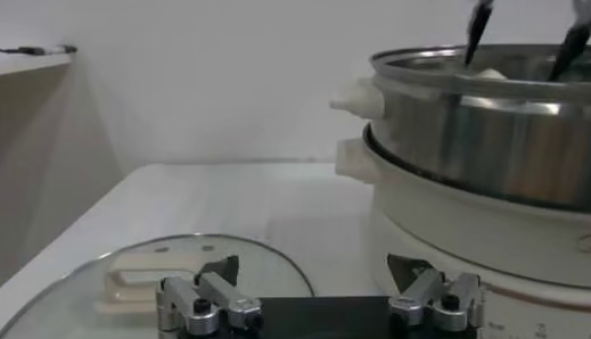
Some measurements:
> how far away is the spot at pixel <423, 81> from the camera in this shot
Approx. 25.8cm
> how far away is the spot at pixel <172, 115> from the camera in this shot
Approx. 71.3cm
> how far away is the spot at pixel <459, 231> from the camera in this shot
Approx. 26.3cm
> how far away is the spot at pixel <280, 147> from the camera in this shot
Approx. 72.4cm
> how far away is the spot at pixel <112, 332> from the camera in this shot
Approx. 33.5cm
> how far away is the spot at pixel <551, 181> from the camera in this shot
Approx. 22.0cm
